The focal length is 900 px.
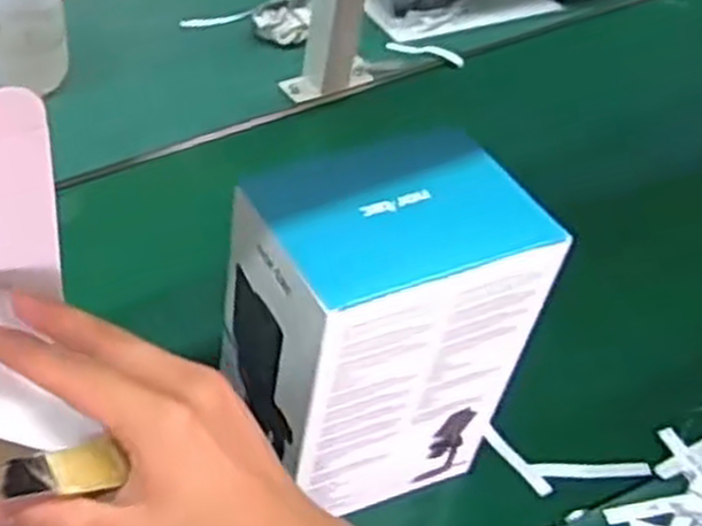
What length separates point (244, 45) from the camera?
108.9 centimetres

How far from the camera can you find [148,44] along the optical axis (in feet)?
3.463

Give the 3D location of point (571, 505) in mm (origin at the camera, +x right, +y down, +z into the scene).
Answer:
(151, 179, 711)

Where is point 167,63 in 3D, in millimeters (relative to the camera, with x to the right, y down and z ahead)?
(-220, -234, 1061)

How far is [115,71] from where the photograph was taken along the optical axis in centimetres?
103.6

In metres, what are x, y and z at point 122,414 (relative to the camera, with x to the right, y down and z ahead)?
(-0.089, 0.059, 0.339)

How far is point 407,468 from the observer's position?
658 millimetres

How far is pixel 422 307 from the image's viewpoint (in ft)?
1.708

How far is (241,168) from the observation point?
3.556 feet

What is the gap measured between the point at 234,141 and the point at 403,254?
0.560m

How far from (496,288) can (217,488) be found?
0.243 m

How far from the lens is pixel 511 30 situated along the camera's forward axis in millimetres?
1187

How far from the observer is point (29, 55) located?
93.0 centimetres

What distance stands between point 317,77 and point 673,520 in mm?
561

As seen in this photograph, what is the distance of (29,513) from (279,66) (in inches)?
32.75

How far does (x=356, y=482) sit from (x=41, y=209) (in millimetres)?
320

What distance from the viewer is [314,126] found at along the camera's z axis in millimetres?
1094
